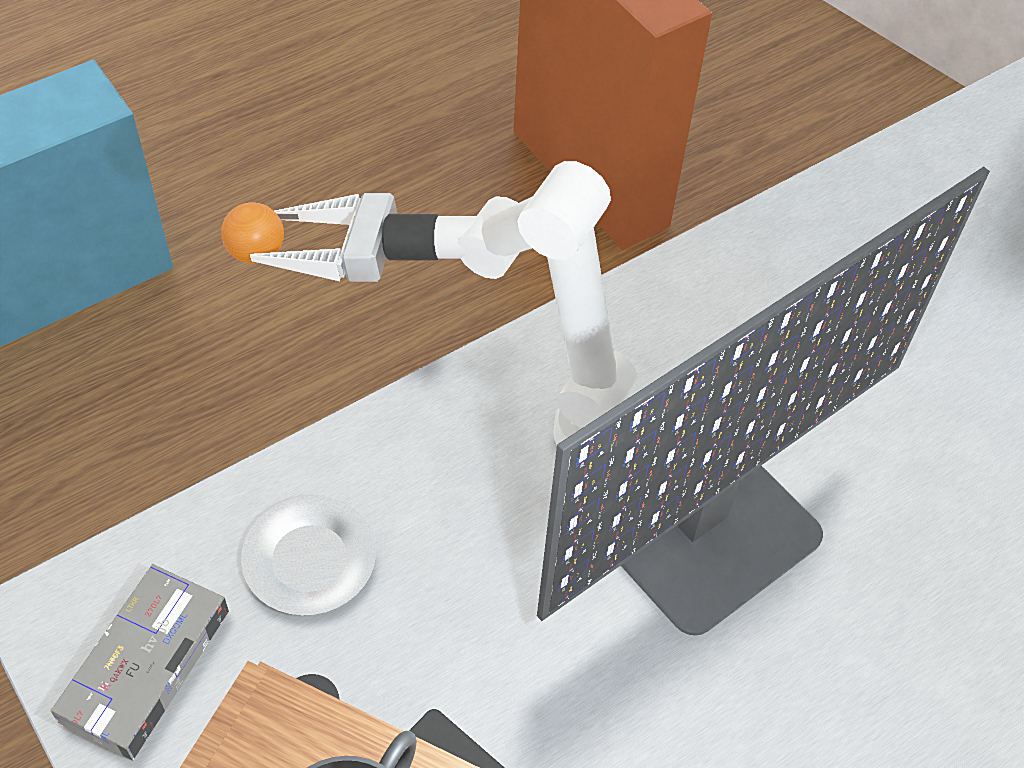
Input: Say the depth of the plate located at (308,555).
Options: 5ft | 3ft
Output: 5ft
Input: Estimate the distance between the camera and the surface at (967,604).
Options: 5ft | 3ft
Output: 5ft
Input: distance from camera to the surface at (357,121)?
Options: 6ft | 10ft
Output: 10ft
Input: what depth is the box located at (141,661) at
Options: 5ft | 18ft | 7ft | 11ft
Output: 5ft
Input: How far does the camera sit from the surface at (537,258)?
Options: 9ft | 6ft | 4ft | 3ft
Output: 9ft
Input: Need depth of the monitor located at (736,430) from the camera.
Options: 7ft | 4ft
Output: 4ft
Input: In terms of depth, which comes first from the camera: the surface at (298,268) or the surface at (950,181)?
Options: the surface at (298,268) | the surface at (950,181)
Output: the surface at (298,268)
Input: What depth does the camera see the surface at (553,224) at?
Options: 4ft | 2ft
Output: 4ft
